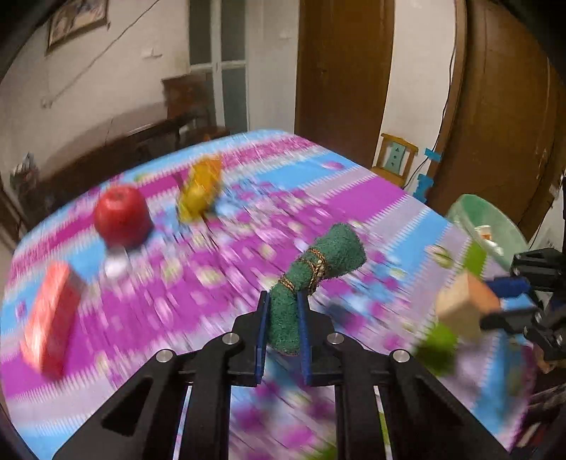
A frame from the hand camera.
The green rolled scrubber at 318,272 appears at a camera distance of 5 inches.
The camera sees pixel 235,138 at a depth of 18 inches.
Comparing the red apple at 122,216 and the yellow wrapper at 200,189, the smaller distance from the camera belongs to the red apple.
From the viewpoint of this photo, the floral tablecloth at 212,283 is 8 inches away.
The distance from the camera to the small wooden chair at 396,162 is 50 inches.
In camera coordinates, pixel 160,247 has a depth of 9 inches.
